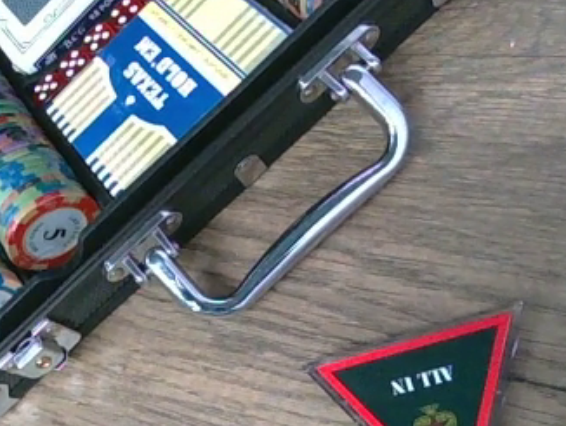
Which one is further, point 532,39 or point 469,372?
point 532,39

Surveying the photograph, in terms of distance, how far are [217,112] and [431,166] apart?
3.03 inches

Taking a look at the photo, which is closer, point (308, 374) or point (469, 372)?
point (469, 372)

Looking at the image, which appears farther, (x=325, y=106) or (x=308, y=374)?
(x=325, y=106)

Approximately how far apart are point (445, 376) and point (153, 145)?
0.434ft

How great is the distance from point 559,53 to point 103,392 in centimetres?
20.4

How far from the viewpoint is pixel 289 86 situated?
0.241 m

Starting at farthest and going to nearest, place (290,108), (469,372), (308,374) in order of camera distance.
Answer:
(290,108)
(308,374)
(469,372)

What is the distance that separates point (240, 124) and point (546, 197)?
0.103m

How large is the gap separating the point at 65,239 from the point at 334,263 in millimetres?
107

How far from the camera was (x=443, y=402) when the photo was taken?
204 mm

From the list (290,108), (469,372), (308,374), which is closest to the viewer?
(469,372)

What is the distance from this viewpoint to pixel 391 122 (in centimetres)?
24.2

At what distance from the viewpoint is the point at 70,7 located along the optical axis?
0.307 metres

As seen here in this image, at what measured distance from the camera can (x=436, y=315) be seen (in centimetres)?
22.5

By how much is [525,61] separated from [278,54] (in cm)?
8.6

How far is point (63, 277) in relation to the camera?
0.788 feet

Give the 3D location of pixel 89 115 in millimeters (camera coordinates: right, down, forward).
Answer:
(-80, -40, 274)

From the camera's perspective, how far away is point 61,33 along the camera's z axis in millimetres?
305

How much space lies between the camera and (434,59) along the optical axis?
0.263 meters

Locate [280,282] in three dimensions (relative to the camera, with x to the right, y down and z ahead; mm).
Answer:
(-1, 25, 247)

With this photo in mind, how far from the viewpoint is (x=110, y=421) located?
0.811 feet

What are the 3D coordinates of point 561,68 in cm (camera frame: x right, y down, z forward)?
(9.3, -4.8, 24.6)
